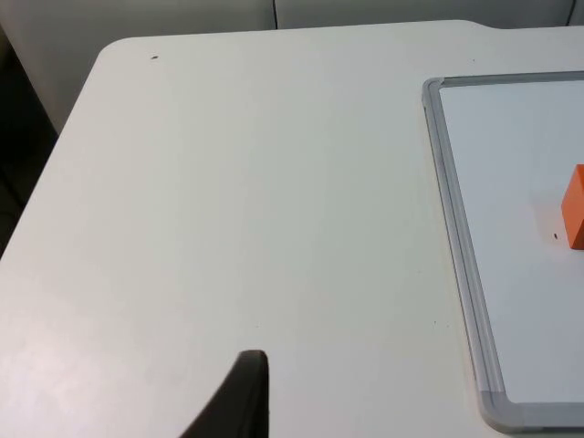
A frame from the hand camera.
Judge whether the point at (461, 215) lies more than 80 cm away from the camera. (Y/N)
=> N
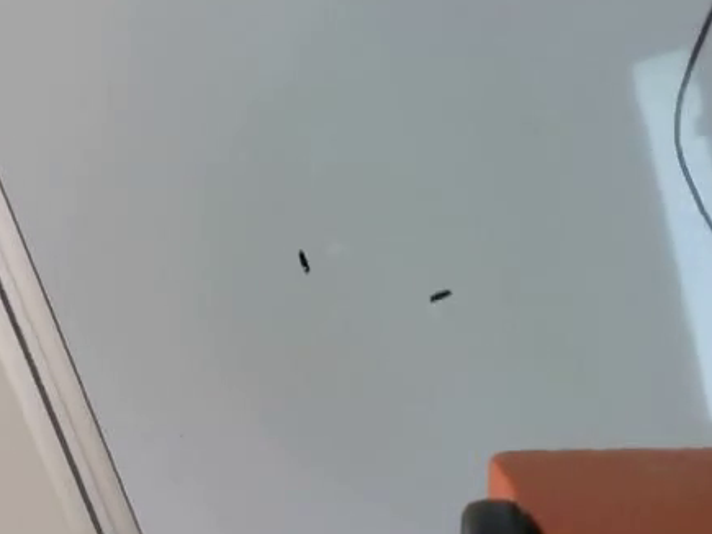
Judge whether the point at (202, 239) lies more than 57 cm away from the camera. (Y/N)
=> N
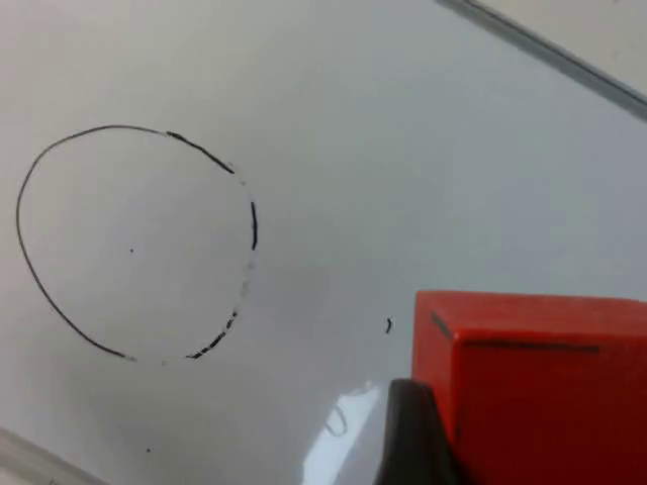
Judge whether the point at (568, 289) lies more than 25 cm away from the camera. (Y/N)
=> Y
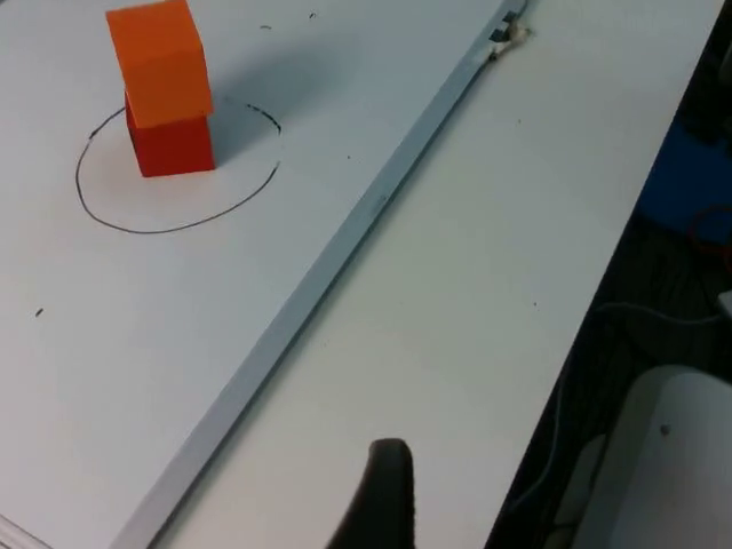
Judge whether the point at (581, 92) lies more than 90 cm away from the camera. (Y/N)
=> N
